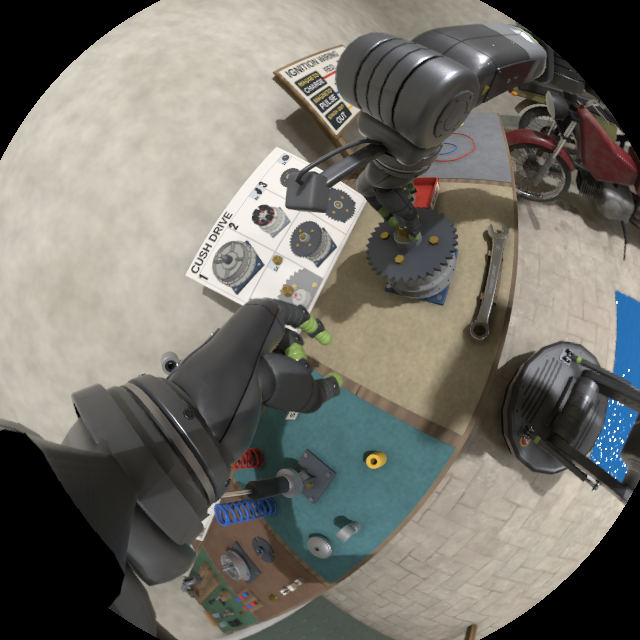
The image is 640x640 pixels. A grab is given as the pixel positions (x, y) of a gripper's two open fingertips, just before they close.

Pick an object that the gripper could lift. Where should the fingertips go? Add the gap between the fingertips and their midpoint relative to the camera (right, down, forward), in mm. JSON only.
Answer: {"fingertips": [[372, 447], [385, 470]], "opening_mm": 46, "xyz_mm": [94, 222, 286]}

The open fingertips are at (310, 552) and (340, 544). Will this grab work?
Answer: Yes

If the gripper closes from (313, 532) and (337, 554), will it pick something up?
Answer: Yes

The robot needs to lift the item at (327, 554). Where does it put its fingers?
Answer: [[310, 532], [334, 558]]

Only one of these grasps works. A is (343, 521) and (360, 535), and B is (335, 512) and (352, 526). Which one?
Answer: A

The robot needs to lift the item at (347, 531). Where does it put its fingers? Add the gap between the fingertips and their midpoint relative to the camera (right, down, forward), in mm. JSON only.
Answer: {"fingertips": [[343, 521], [360, 535]], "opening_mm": 43, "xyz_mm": [54, 351, 239]}

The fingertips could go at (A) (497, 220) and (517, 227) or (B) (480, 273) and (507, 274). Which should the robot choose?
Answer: B

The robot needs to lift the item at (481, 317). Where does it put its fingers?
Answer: [[482, 275], [503, 280]]

